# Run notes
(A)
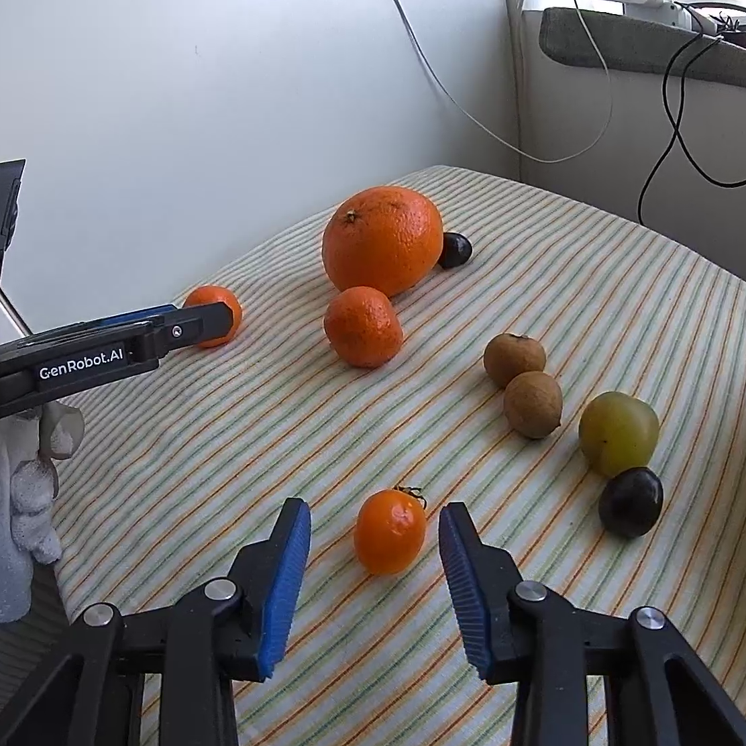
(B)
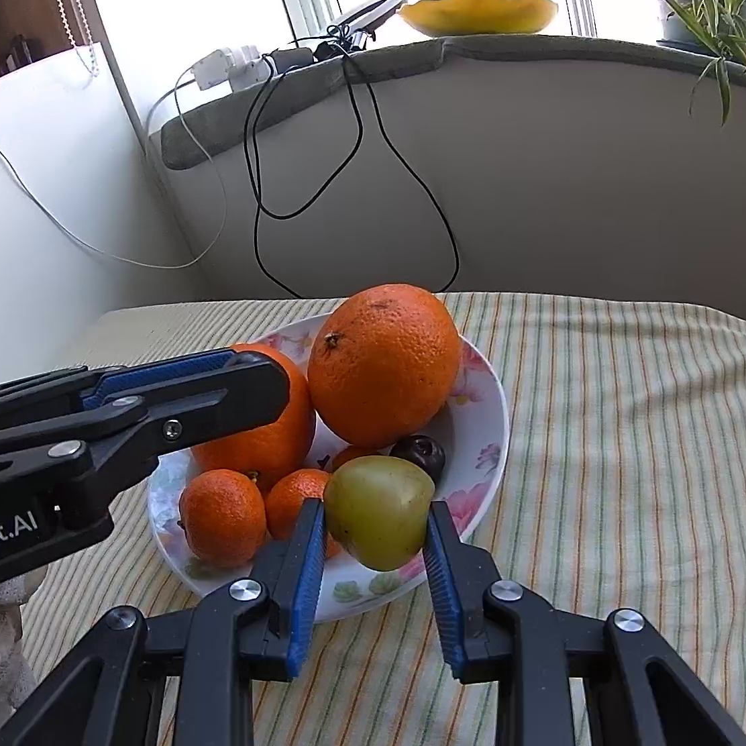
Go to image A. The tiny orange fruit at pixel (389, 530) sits 0.126 metres from the camera.
